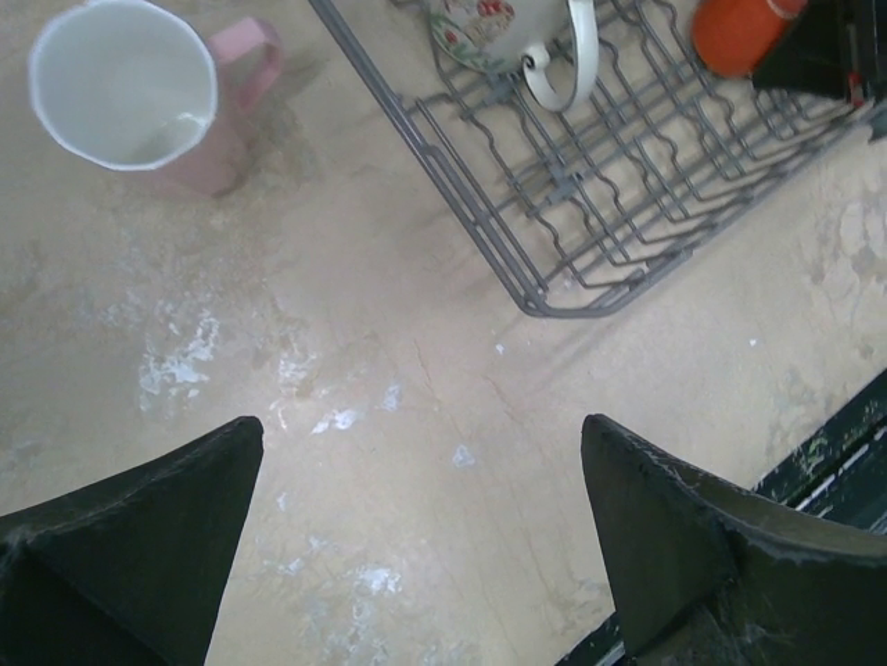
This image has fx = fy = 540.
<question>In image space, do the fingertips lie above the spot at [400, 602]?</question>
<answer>yes</answer>
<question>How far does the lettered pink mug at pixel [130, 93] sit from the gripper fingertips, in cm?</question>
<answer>29.4</answer>
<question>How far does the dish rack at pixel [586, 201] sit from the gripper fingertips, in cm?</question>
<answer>30.2</answer>
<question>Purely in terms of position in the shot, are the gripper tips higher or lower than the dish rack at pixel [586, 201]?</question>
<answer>lower</answer>
